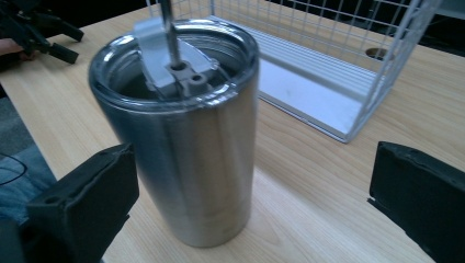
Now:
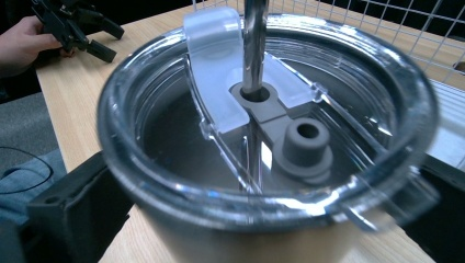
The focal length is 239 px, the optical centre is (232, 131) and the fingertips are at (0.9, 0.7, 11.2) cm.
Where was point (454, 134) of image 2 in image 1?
[357, 101]
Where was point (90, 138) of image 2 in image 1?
[63, 130]
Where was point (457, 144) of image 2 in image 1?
[357, 107]
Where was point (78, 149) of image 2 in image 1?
[53, 140]
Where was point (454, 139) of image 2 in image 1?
[356, 105]
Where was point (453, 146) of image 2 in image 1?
[353, 109]
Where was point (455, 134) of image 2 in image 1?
[357, 101]
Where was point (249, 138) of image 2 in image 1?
[177, 92]
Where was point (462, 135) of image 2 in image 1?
[361, 101]
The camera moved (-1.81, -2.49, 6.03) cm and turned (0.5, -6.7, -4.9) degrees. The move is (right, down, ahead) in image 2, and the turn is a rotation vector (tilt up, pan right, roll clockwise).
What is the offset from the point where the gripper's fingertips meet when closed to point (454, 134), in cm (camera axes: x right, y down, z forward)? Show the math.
In image 1: (357, 101)
Lens distortion: small
With the camera's turn undone = (357, 101) rotated by (-0.5, 6.7, 4.9) degrees = (397, 114)
Disparity in x = 397 - 454 = -57 px
Pixels from centre = 397 - 232 = 165 px
Depth = (focal length × move right - pixels from centre × move ahead) / disparity = (239 × (-1.81) - 165 × 6.03) / (-57) = (-432.59 - 994.95) / (-57) = -1427.54 / (-57) = 25.0 cm
Right of the camera ≈ 23.5 cm
Down from the camera ≈ 0.3 cm
Offset = (right, down, depth) - fingertips = (23.5, 0.3, 25.0) - (0.9, 0.7, 11.2) = (22.6, -0.4, 13.8) cm
Would closing now pinch that exact spot? no
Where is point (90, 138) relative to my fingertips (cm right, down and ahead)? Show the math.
In image 1: (63, 130)
Lens distortion: small
With the camera's turn undone = (63, 130) rotated by (-0.5, 6.7, 4.9) degrees = (102, 120)
Disparity in y = 120 - 138 = -18 px
Pixels from centre = 120 - 131 = -11 px
Depth = (focal length × move down - pixels from centre × move ahead) / disparity = (239 × (-2.49) - (-11) × 6.03) / (-18) = (-595.11 - (-66.33)) / (-18) = -528.78 / (-18) = 29.4 cm
Right of the camera = (x - centre x) × depth / focal length = (90 - 232) × 29.4 / 239 = -17.5 cm
Down from the camera = (y - centre y) × depth / focal length = (138 - 131) × 29.4 / 239 = 0.9 cm
Offset = (right, down, depth) - fingertips = (-17.5, 0.9, 29.4) - (0.9, 0.7, 11.2) = (-18.4, 0.2, 18.2) cm
Would closing now pinch that exact spot? no
